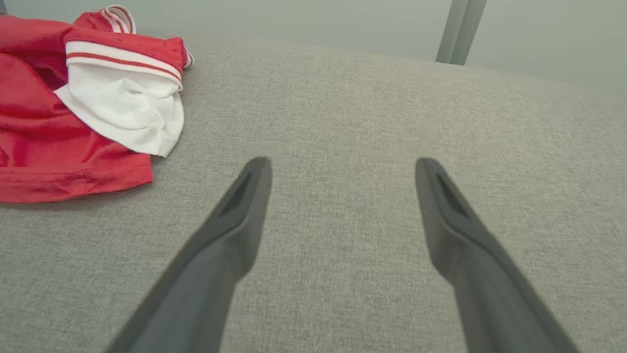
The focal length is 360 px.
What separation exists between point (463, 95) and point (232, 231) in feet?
1.077

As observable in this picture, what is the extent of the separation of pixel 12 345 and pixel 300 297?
0.423ft

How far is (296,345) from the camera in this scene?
0.172 meters

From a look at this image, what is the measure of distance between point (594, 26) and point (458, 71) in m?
0.487

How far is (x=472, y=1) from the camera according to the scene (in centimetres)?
65.9

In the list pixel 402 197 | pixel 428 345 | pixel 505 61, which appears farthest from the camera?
pixel 505 61

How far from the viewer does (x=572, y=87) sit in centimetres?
40.6

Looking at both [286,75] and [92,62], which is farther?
[286,75]

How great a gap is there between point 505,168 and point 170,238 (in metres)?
0.234

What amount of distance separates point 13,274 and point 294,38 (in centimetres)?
65.6

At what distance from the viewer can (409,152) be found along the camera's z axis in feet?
0.886

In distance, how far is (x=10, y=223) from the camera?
0.674 feet

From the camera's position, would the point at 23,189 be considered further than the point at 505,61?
No

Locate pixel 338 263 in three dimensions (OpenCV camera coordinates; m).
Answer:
(0.014, 0.047, 0.201)

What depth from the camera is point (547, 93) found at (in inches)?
14.86

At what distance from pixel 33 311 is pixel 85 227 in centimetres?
4.7

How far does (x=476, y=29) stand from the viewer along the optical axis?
27.24 inches

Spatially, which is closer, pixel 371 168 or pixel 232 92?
pixel 371 168

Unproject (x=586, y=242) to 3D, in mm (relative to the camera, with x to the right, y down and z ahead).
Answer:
(172, 42, 220)

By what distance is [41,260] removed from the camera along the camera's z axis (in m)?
0.192

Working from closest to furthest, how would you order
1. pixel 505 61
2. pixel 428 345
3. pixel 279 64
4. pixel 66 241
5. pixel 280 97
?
pixel 428 345
pixel 66 241
pixel 280 97
pixel 279 64
pixel 505 61

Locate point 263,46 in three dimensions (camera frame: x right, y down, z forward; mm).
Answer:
(-55, -146, 399)

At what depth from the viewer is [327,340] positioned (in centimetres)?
17.4
